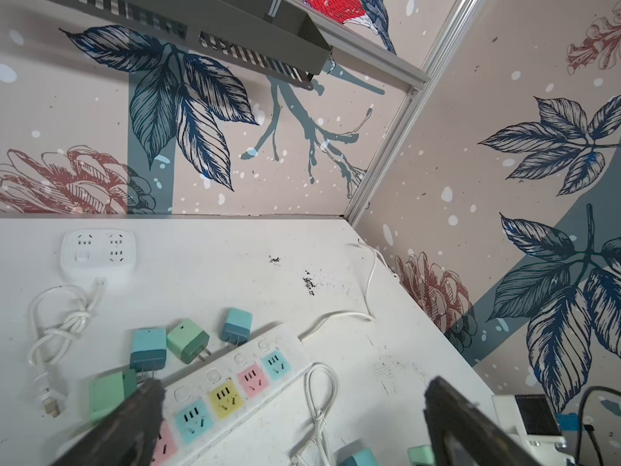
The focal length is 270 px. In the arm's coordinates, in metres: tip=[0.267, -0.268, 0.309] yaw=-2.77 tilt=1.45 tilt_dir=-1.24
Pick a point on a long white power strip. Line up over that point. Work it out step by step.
Long white power strip: pixel (238, 376)
Going straight down, the gripper lands: below the image
Gap right in the image ≈ 0.027 m
Gap up in the image ≈ 0.154 m
Image right, in the arm's axes = (cos(yaw), sin(yaw)) = (cos(-2.77), sin(-2.77)) = (-0.932, -0.363)
Image up, in the arm's axes = (-sin(yaw), cos(yaw)) = (0.363, -0.932)
Move = gap right × image right + gap up × image up = 0.027 × (-0.932, -0.363) + 0.154 × (0.363, -0.932) = (0.031, -0.153) m
Goal = tip + move = (0.267, -0.268) + (0.031, -0.153) = (0.298, -0.421) m
Distance to move = √(0.031² + (-0.153)²) = 0.156 m
Already lined up (within 0.02 m)? 0.156 ≥ 0.02, so no
